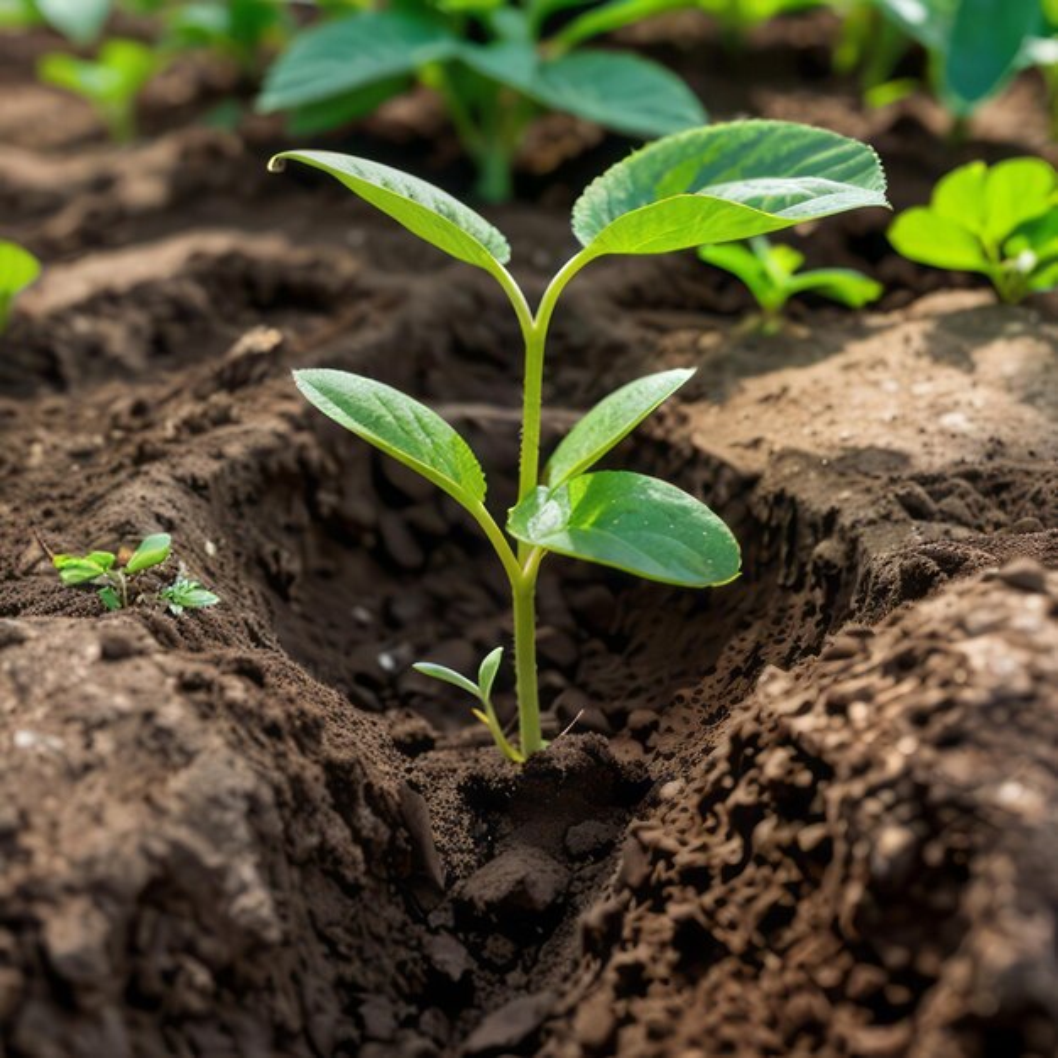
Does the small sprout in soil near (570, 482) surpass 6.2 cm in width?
yes
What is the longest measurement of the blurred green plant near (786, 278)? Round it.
It comes to about 6 cm.
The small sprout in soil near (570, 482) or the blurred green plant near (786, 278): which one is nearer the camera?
The small sprout in soil sits closer.
